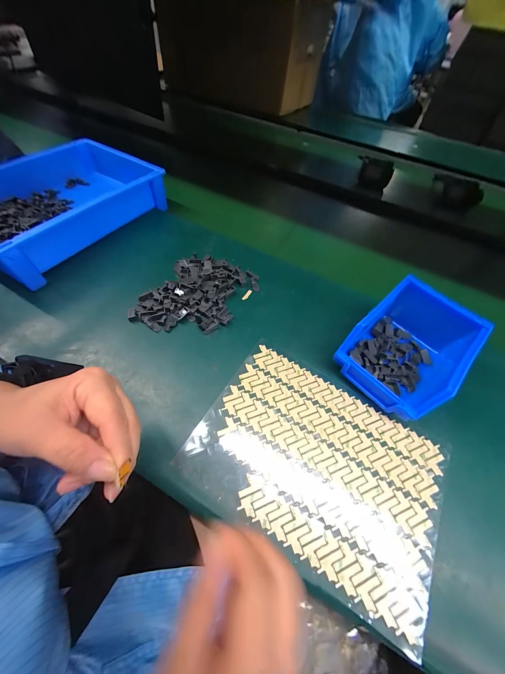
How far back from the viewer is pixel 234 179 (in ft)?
2.28

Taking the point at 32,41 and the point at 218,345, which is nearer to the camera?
the point at 218,345

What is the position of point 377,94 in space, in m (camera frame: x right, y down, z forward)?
(0.499, -0.970, 0.954)

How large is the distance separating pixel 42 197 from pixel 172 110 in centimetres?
73.8

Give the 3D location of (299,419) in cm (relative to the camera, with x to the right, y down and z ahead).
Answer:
(5.4, 9.4, 27.3)

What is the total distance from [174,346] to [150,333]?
1.47 inches

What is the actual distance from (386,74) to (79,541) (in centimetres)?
146.9

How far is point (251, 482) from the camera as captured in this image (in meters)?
0.24

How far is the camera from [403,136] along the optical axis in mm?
911

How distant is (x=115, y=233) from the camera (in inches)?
16.00

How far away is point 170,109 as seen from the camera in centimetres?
87.4

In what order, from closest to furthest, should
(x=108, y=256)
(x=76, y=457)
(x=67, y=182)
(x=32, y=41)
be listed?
(x=76, y=457) < (x=108, y=256) < (x=67, y=182) < (x=32, y=41)

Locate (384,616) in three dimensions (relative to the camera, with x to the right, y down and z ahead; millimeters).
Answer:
(107, 226, 193)

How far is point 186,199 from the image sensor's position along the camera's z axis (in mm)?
517

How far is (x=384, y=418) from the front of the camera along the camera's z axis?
279mm

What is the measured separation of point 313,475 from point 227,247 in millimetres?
364

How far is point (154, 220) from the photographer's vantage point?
17.36 inches

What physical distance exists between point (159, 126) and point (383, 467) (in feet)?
3.15

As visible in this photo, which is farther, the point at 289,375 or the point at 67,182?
the point at 67,182

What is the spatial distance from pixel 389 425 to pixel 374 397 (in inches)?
1.39

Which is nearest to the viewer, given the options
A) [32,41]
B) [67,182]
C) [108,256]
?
[108,256]

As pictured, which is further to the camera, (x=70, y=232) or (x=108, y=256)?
(x=108, y=256)

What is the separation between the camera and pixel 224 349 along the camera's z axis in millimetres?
316
